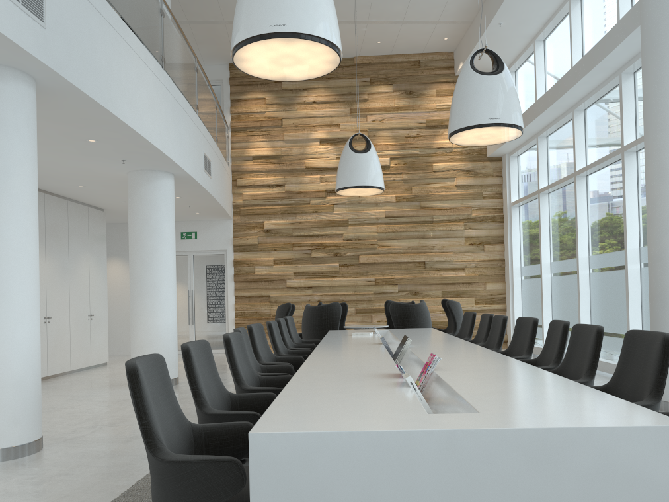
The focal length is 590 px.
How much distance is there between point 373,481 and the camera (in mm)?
1954

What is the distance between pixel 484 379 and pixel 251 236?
10.9 metres

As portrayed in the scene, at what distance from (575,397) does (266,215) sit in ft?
37.6

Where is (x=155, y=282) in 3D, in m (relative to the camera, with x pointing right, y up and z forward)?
(-2.55, -0.44, 8.33)

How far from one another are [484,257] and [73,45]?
990 cm

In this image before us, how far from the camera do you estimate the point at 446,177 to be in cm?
1332

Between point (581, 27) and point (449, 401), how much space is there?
9131mm

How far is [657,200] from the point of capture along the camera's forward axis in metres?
5.90

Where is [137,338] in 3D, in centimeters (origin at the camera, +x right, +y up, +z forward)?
(-281, -124, 828)

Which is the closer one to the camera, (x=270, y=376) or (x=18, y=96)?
(x=270, y=376)

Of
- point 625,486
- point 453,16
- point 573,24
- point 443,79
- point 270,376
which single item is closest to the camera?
point 625,486

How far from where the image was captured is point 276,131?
44.9 feet

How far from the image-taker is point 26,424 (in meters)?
4.61

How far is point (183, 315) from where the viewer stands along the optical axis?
1364 cm

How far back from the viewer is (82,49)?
5377mm

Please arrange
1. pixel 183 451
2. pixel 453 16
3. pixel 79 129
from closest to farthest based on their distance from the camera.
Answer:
1. pixel 183 451
2. pixel 79 129
3. pixel 453 16

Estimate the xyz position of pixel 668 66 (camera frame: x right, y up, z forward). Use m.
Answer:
(3.27, 1.80, 5.88)

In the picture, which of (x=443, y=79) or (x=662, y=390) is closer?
(x=662, y=390)

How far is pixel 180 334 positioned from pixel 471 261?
6895mm

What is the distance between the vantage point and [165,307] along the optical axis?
838cm

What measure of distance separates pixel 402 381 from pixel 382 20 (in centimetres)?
1034

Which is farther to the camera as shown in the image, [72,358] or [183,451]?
[72,358]

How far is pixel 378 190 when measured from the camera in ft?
34.1
